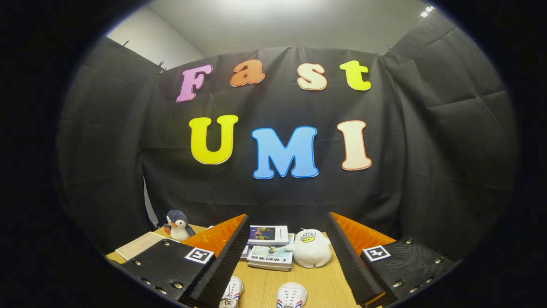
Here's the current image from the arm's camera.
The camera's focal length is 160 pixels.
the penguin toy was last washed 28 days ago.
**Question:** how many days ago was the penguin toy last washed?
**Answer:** the penguin toy was last washed 28 days ago.

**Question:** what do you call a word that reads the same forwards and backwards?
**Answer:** it's called a palindrome.

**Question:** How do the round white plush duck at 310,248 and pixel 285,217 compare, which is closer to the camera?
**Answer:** round white plush duck at 310,248

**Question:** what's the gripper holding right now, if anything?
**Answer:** it isn't holding anything.

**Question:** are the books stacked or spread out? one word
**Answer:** stacked

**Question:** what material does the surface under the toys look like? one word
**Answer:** wood

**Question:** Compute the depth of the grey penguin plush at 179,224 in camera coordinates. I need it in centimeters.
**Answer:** 57

